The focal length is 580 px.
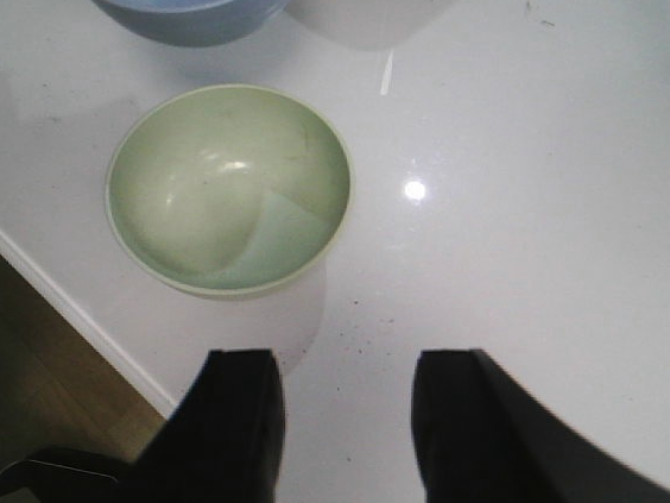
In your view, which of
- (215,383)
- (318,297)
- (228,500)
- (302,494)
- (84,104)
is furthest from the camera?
(84,104)

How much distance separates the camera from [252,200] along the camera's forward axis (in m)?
0.37

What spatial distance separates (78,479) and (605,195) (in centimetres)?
85.9

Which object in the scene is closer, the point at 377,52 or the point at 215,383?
the point at 215,383

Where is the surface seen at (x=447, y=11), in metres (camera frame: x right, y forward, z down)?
(0.090, 0.469, -0.193)

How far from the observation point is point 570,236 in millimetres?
383

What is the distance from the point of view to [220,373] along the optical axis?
101mm

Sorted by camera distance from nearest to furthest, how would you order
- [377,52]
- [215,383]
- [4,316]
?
[215,383]
[377,52]
[4,316]

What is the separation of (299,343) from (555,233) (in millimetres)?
181

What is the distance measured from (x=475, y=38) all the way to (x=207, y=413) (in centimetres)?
43.4

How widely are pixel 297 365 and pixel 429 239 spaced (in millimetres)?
117

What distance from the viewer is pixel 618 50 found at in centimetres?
45.9

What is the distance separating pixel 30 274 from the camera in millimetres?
355

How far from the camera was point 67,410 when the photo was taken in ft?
3.55

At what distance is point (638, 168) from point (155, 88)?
346 mm

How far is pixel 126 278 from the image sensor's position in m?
0.35

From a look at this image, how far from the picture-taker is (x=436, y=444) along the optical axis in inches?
3.54

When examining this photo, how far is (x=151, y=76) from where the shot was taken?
0.42 m

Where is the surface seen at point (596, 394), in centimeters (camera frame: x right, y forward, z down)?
(15.0, 34.0, 8.1)

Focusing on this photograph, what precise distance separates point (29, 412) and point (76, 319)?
0.88 meters

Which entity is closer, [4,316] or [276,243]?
[276,243]

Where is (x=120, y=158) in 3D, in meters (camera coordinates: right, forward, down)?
(-0.116, 0.317, -0.050)

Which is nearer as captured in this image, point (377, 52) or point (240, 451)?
point (240, 451)
